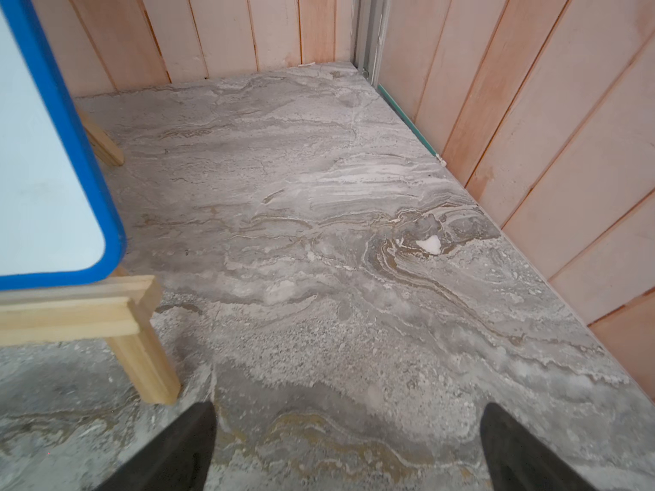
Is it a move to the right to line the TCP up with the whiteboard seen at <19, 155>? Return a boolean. False
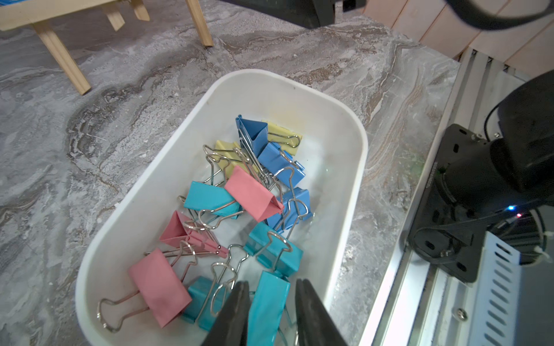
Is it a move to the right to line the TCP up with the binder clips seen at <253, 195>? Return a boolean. False
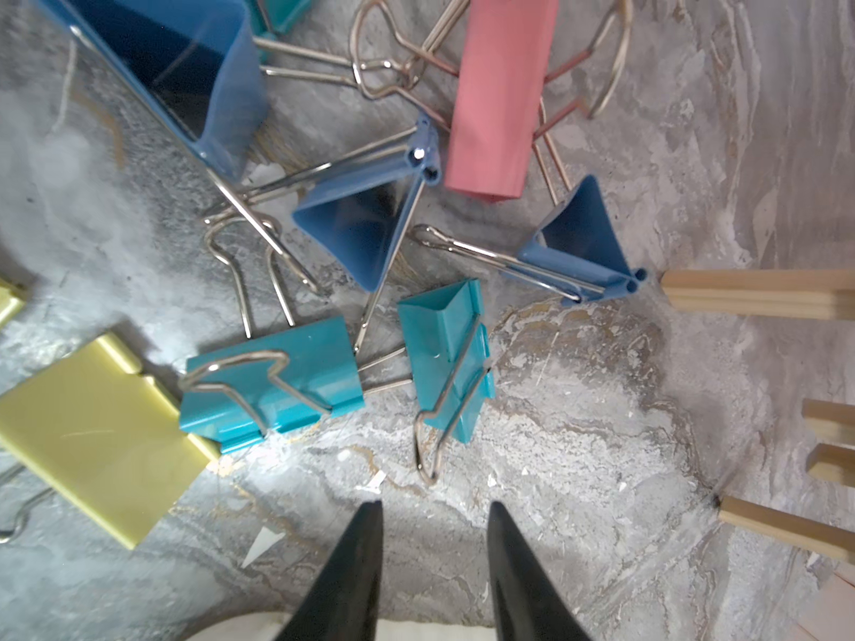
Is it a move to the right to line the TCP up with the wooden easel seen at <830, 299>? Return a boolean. True
